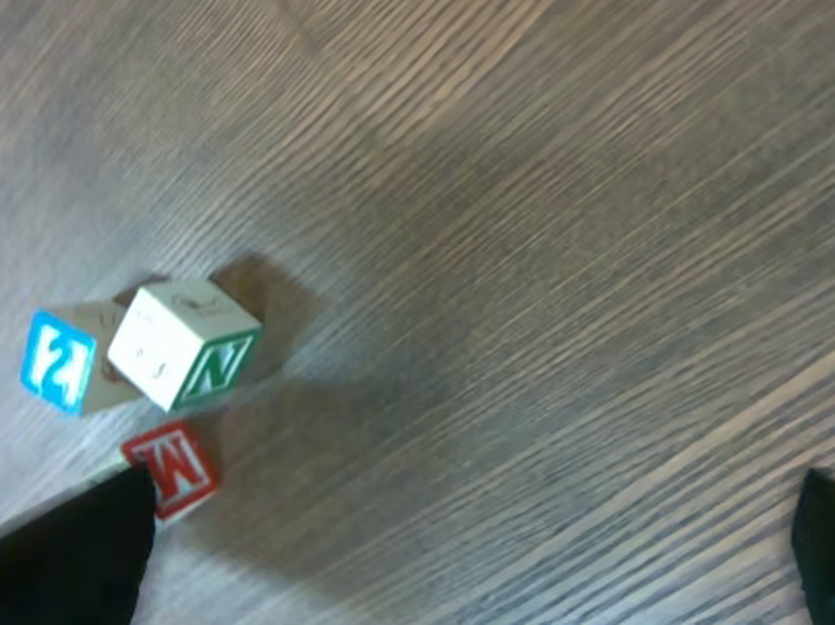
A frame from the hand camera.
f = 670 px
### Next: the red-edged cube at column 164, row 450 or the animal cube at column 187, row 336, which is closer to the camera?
the animal cube

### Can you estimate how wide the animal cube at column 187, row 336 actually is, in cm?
about 4.4 centimetres

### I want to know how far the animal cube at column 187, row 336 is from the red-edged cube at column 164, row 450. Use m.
about 0.059 metres

